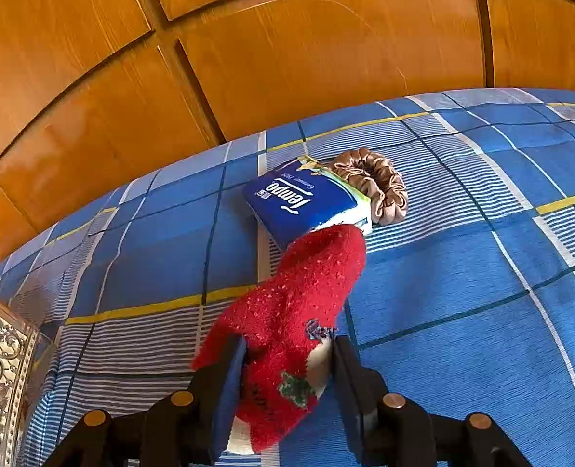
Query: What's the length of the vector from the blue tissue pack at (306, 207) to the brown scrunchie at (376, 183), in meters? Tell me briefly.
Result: Roughly 0.046 metres.
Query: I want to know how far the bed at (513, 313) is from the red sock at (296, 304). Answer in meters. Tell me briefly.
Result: Roughly 0.102 metres.
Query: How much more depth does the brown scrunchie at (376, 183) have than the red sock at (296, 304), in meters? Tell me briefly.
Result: Looks like 0.066 metres.
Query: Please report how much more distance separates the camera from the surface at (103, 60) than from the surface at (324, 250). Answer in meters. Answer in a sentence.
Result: The surface at (103, 60) is 0.144 metres farther back.
